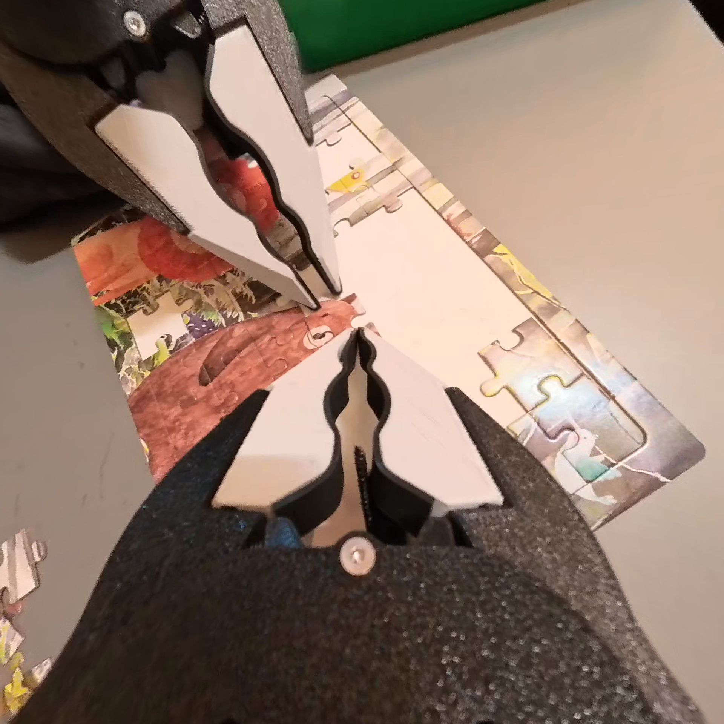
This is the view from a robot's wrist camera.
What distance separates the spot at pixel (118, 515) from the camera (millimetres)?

154 mm.

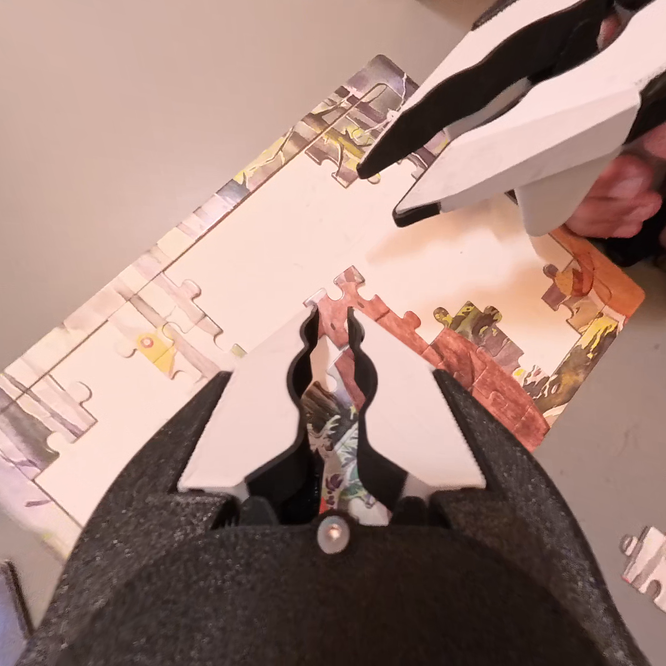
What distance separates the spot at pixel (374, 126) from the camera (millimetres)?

179 mm.

